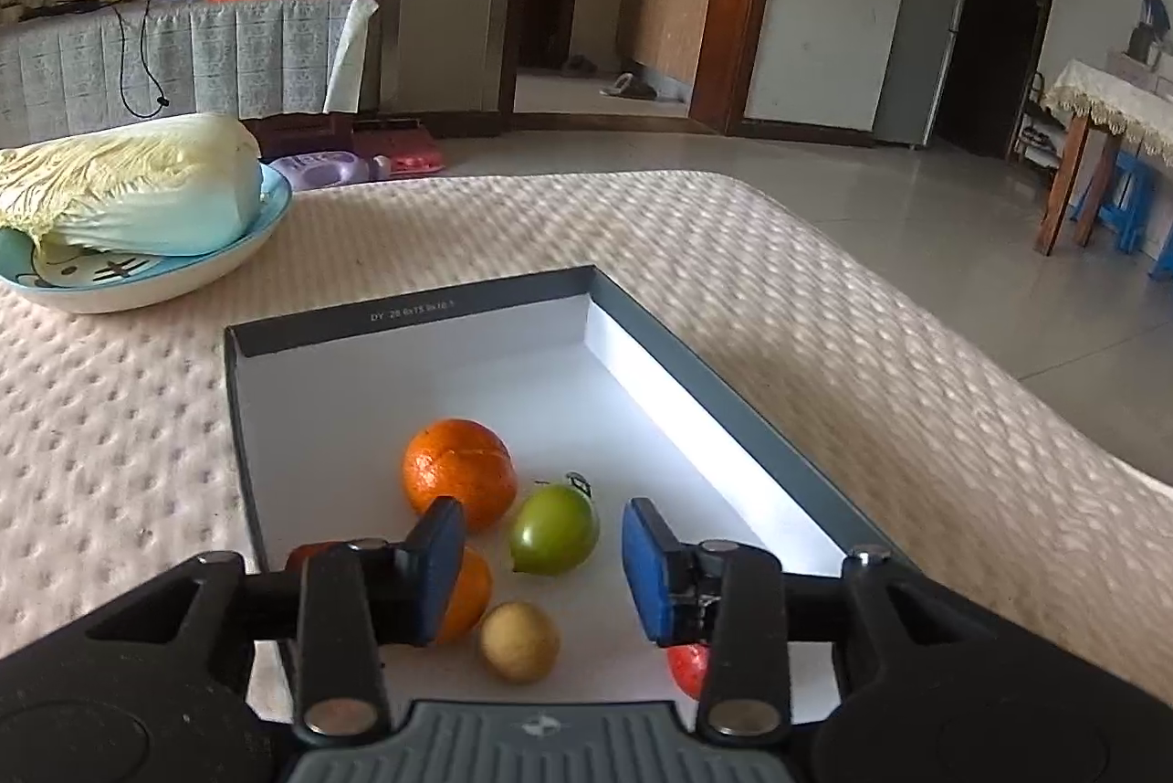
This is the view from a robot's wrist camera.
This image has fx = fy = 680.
<question>To approach the napa cabbage from the side facing the small brown kiwi-like fruit @ (518, 641), do I come in from the left or right, in the camera view?</question>
<answer>Right</answer>
<question>If the arms must not cross, with one working from the image's left and the other from its right, which object goes to the left arm, the napa cabbage or the small brown kiwi-like fruit @ (518, 641)?</question>
<answer>The napa cabbage</answer>
